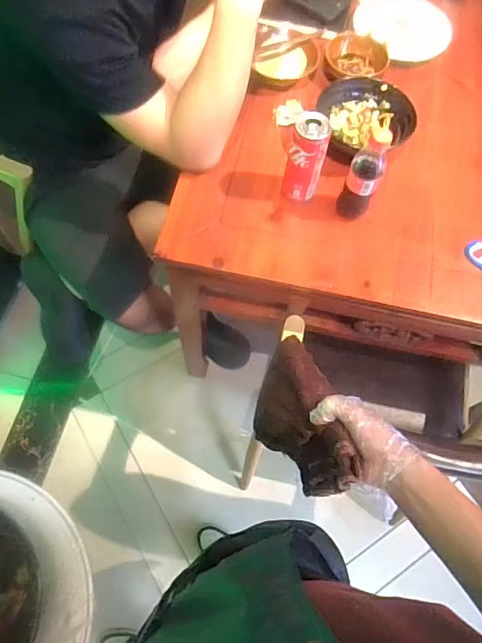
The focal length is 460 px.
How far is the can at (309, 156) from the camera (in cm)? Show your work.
Opposite edges: (316, 111), (295, 202)
Physical size ≈ 15.0 cm
Size in pixels = √((316 - 295)² + (202 - 111)²) = 93 px
Depth = focal length × physical size / size in pixels = 460 × 15.0 / 93 = 74.2 cm
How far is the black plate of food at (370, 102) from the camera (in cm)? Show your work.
Opposite edges: (316, 110), (415, 110)
Physical size ≈ 17.8 cm
Size in pixels = 415 - 316 = 99 px
Depth = focal length × physical size / size in pixels = 460 × 17.8 / 99 = 82.7 cm
